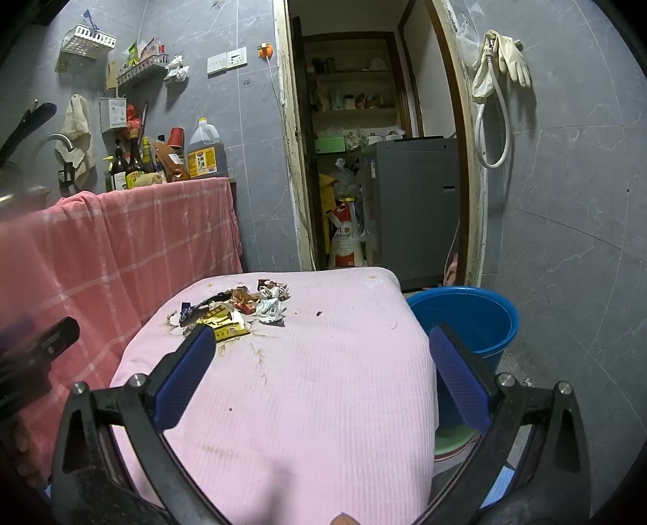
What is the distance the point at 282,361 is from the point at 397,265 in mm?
1160

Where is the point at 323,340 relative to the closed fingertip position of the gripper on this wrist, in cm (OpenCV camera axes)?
(0.5, 6.9, 17.1)

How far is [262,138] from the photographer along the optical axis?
0.813m

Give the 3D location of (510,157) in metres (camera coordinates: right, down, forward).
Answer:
(0.736, -0.379, 0.680)

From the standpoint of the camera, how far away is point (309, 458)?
0.153 meters

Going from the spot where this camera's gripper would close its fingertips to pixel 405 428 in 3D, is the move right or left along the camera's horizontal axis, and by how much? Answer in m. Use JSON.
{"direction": "right", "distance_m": 0.074}

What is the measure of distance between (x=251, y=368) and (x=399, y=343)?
0.177m

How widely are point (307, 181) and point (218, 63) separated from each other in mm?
642

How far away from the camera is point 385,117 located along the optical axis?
1879 millimetres

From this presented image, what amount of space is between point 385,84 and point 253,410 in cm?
237.7

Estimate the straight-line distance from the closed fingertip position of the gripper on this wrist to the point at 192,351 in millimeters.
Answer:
68

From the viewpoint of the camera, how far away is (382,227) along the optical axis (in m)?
1.249

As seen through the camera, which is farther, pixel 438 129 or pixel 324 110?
pixel 324 110

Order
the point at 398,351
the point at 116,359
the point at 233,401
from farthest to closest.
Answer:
the point at 116,359, the point at 398,351, the point at 233,401

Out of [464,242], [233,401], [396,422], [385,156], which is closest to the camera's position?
[396,422]

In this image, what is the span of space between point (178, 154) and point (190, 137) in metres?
0.090

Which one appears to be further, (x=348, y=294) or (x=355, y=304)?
(x=348, y=294)

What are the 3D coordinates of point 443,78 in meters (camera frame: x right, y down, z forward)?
(0.759, -1.088, 1.074)

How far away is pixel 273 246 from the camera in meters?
0.942

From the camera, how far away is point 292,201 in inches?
34.86

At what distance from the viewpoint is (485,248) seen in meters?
0.870

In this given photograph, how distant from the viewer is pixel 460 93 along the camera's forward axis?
721 millimetres

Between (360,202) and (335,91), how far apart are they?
105.1cm

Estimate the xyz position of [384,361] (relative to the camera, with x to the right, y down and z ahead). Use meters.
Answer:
(0.073, 0.116, 0.252)

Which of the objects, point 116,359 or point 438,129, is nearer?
point 116,359

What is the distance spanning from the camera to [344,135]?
1.917 metres

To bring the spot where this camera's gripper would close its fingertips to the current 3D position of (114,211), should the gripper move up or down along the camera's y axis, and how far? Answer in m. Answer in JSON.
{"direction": "up", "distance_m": 0.113}
